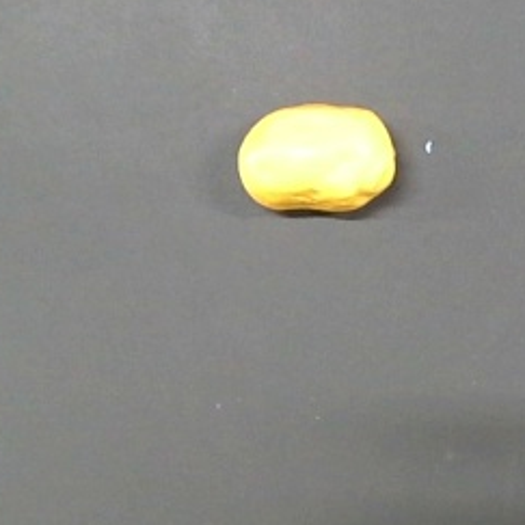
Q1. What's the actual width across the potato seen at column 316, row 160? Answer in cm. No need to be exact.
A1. It measures about 6 cm.

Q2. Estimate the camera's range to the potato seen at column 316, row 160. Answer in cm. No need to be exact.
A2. It's about 49 cm away.

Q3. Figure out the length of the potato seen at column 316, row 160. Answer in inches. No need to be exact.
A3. Roughly 4 in at its longest.

